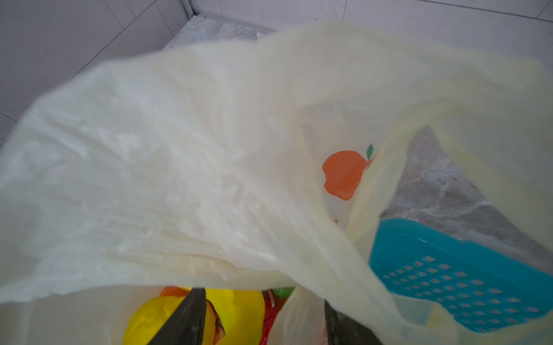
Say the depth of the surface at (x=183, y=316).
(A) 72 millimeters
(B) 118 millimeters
(A)
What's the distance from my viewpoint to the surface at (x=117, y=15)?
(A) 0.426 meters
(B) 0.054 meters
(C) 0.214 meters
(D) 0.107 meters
(A)
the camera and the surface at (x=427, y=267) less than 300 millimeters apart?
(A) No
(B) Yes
(B)
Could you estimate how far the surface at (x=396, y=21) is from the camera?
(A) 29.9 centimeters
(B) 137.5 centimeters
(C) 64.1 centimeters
(A)
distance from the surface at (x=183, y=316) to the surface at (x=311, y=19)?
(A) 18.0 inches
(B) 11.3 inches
(A)
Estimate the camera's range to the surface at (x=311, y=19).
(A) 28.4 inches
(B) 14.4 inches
(B)
